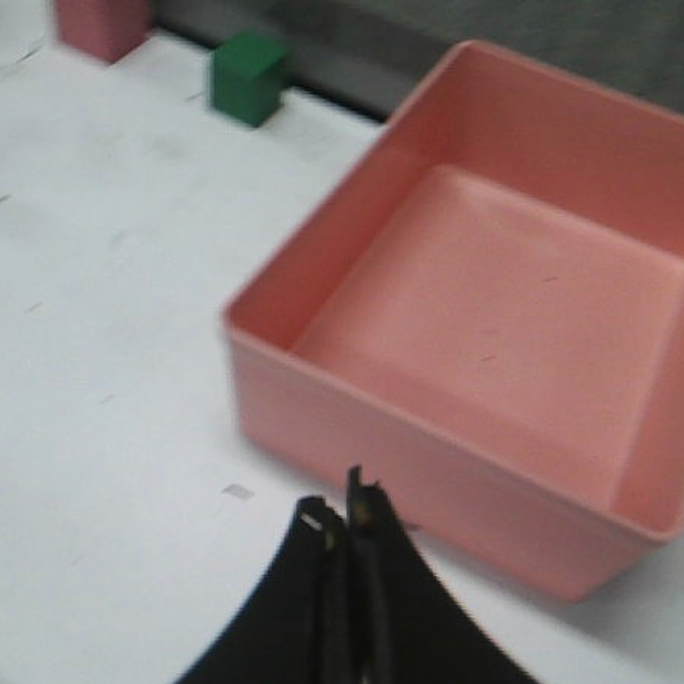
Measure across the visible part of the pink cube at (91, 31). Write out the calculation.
Physical size: about 7.5 cm
Edge pixels: (58, 31), (146, 31)
Size in pixels = 146 - 58 = 88 px
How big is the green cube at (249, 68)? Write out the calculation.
Physical size: about 6.7 cm
Edge pixels: (234, 116), (261, 35)
Size in pixels = sqrt((261 - 234)^2 + (116 - 35)^2) = 85 px
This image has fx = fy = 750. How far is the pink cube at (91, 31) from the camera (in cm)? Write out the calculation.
Depth = focal length * physical size / size in pixels = 750 * 7.5 / 88 = 63.9 cm
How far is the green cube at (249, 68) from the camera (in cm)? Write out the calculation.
Depth = focal length * physical size / size in pixels = 750 * 6.7 / 85 = 59.1 cm
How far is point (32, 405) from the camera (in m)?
0.445
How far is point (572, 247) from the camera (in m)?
0.572
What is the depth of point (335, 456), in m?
0.402
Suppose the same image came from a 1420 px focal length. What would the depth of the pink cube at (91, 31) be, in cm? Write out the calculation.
Depth = focal length * physical size / size in pixels = 1420 * 7.5 / 88 = 121.0 cm
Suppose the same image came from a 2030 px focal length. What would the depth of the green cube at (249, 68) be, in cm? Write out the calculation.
Depth = focal length * physical size / size in pixels = 2030 * 6.7 / 85 = 160.0 cm
